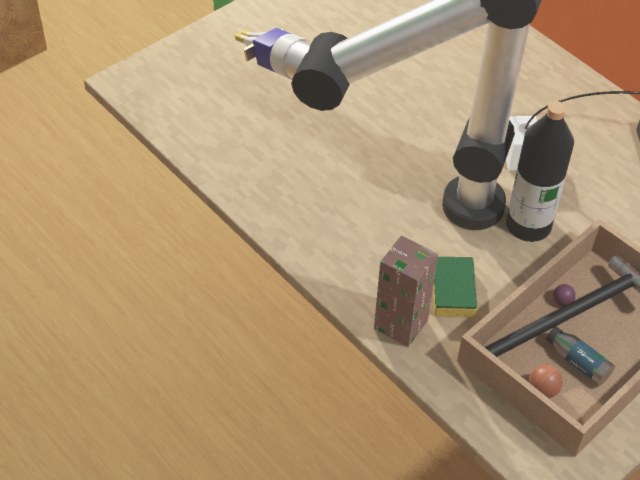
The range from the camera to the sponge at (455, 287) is 2.17 m.
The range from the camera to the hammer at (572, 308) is 2.11 m.
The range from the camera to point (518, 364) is 2.10 m.
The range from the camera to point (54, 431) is 3.07 m.
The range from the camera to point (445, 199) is 2.30 m.
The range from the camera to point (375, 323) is 2.13 m.
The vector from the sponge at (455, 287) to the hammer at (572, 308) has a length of 0.21 m.
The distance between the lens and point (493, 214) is 2.28 m.
